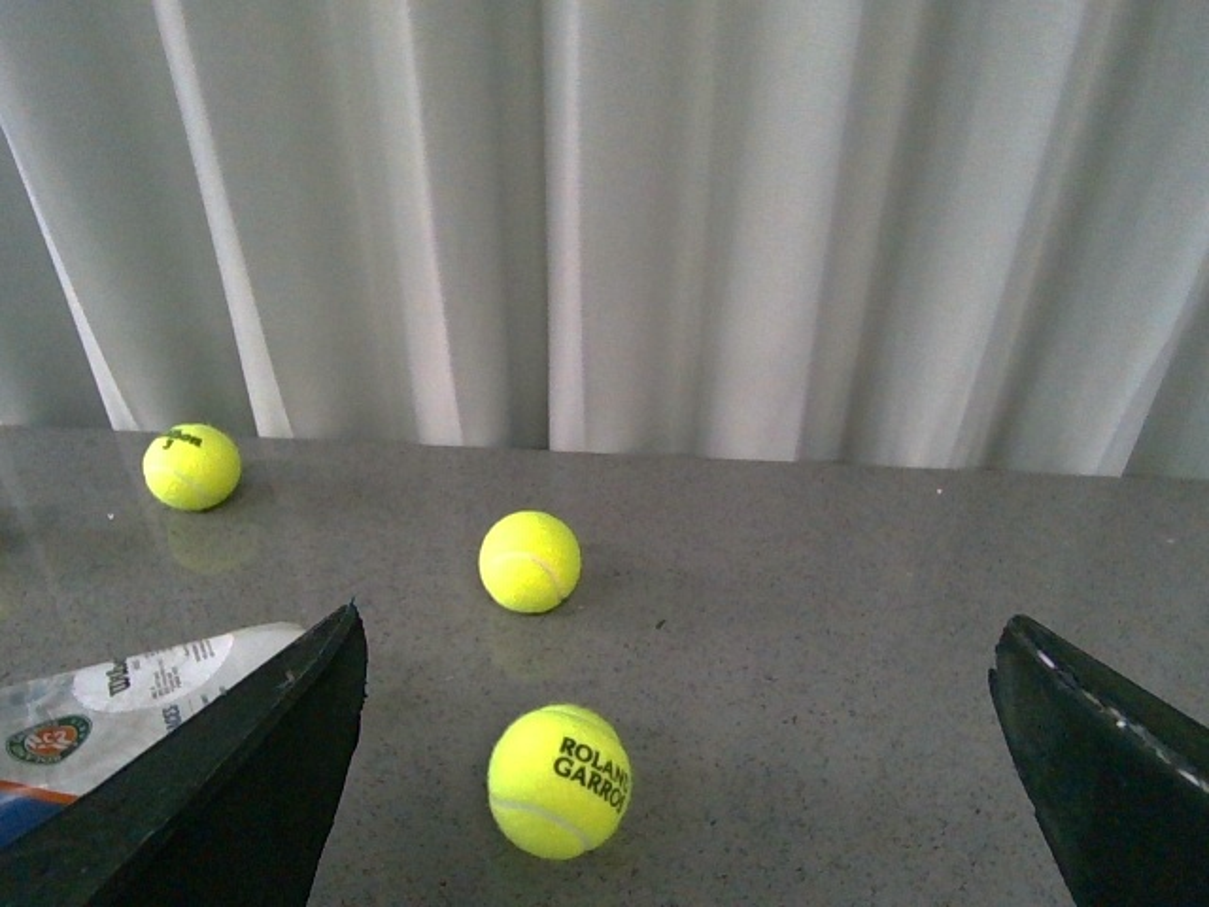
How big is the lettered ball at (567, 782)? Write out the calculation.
True size ≈ 6.4 cm
Edges: (488, 782), (631, 782)
Size in the image = 631 − 488 = 143 px
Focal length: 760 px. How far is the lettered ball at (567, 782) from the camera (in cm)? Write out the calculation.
Distance from the camera = focal length × true size ÷ size in the image = 760 × 6.4 ÷ 143 = 34.0 cm
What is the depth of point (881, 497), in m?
0.65
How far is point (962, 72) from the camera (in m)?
0.55
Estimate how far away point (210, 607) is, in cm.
50.2
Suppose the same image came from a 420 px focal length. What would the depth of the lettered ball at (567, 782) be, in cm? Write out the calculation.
Distance from the camera = focal length × true size ÷ size in the image = 420 × 6.4 ÷ 143 = 18.8 cm
